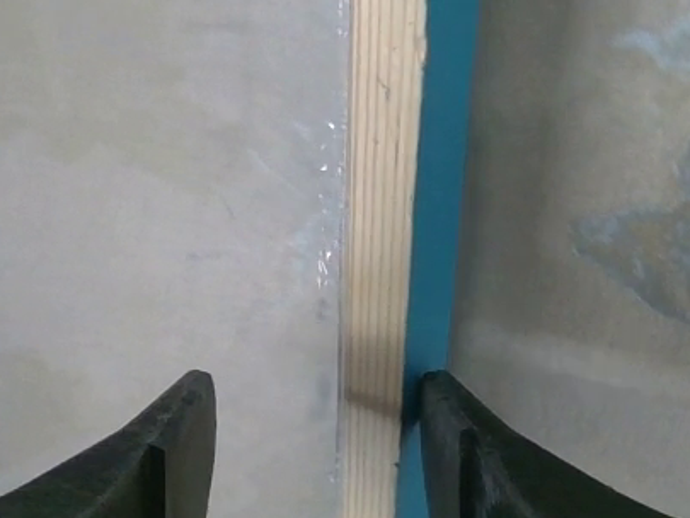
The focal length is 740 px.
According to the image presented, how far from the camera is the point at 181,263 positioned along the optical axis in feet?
0.671

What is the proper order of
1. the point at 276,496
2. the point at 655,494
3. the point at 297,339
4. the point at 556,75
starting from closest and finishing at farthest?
the point at 556,75 → the point at 655,494 → the point at 297,339 → the point at 276,496

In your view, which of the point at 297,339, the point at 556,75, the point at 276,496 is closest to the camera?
the point at 556,75

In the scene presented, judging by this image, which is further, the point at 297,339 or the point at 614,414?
the point at 297,339

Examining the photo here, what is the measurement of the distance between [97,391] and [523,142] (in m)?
0.167

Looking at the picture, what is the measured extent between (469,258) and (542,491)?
8.3 centimetres

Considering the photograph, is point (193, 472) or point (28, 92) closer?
point (193, 472)

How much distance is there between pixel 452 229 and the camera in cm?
15.3

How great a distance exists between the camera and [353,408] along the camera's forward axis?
0.163m

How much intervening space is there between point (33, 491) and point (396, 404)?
0.286 ft

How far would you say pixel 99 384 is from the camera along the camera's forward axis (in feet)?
0.799

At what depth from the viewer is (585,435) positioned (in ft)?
0.539

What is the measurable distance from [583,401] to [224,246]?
0.318 ft

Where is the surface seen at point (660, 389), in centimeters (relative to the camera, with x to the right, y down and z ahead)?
(6.5, 2.7, 15.3)

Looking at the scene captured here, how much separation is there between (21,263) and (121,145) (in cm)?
6.9

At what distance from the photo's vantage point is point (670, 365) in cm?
15.0

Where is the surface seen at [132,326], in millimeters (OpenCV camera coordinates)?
(-66, 21, 225)

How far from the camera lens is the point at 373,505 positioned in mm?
171

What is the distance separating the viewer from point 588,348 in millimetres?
157

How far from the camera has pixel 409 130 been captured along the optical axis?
0.138 metres

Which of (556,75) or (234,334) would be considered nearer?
(556,75)

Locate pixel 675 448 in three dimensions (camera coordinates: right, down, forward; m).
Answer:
(0.070, 0.040, 0.155)
